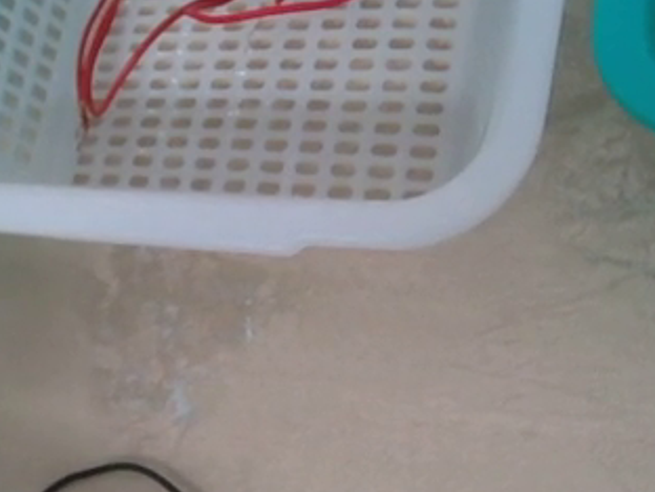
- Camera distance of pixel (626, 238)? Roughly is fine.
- about 314 millimetres
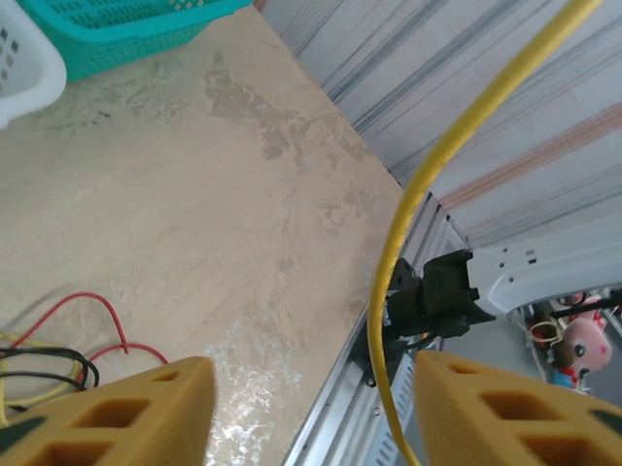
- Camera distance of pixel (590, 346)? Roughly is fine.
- about 746 millimetres
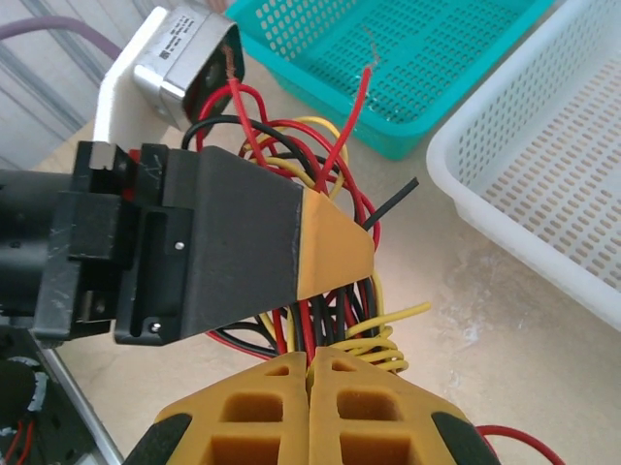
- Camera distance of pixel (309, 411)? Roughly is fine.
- about 65 millimetres
